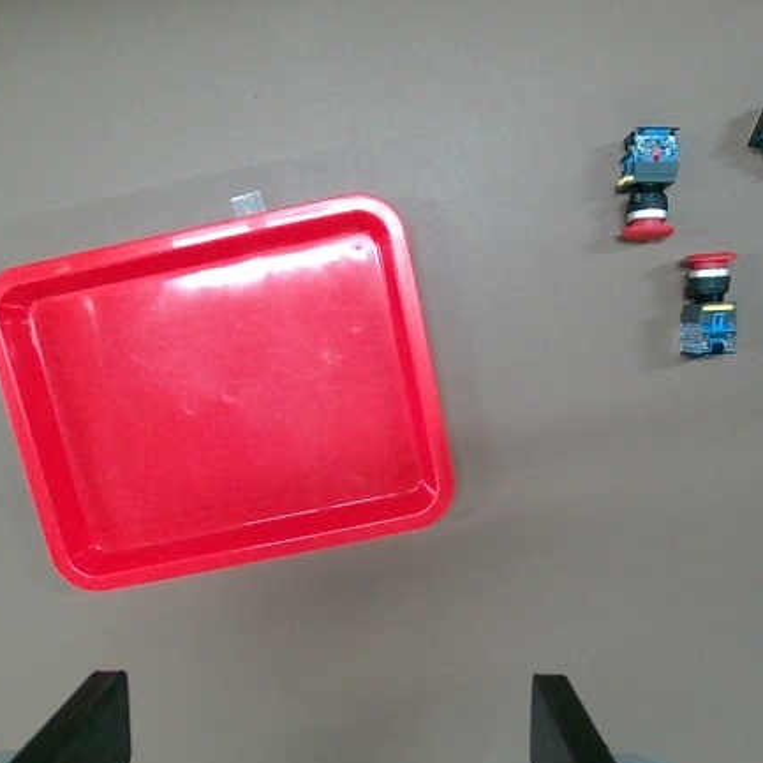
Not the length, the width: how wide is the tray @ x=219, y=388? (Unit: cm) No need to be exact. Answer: Around 33cm, I'd say.
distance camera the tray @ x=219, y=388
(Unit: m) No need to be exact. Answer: About 0.55m.
